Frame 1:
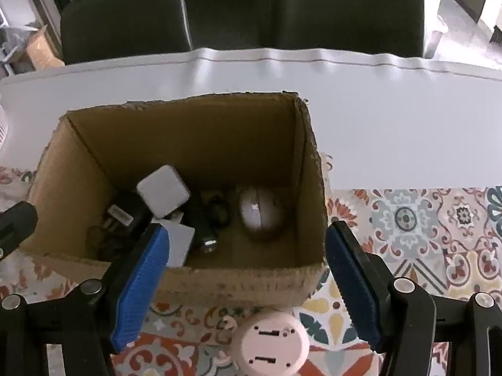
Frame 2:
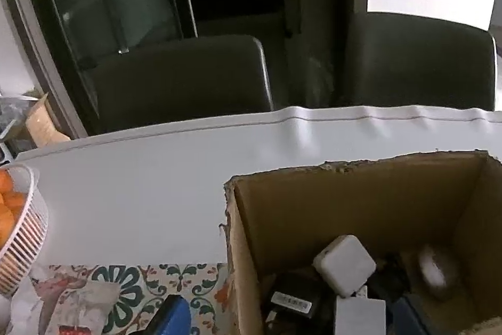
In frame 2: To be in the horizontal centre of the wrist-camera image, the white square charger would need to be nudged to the left.
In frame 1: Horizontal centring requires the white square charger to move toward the right.
